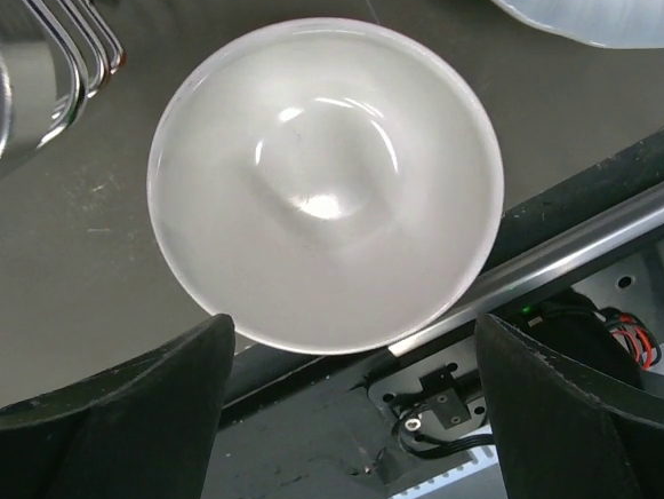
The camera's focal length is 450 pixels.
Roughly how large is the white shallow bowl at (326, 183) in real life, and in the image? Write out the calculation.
True size ≈ 11.5 cm
Edges: (146, 186), (503, 186)
Size in pixels = 503 - 146 = 357 px
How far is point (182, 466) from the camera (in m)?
0.10
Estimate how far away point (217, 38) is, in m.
0.17
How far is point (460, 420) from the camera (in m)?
0.27
